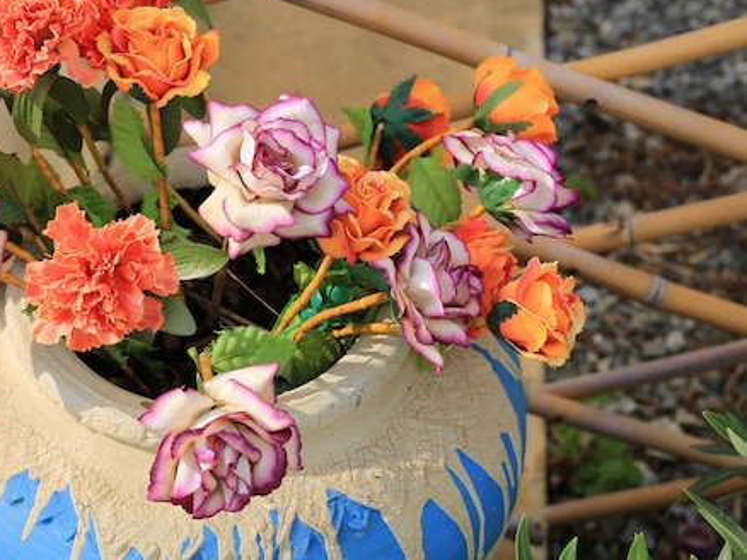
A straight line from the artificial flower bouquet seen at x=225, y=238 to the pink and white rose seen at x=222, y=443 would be 13 centimeters long.
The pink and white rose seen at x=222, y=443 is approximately 9 centimeters in width.
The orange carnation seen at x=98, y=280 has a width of 8 centimeters.
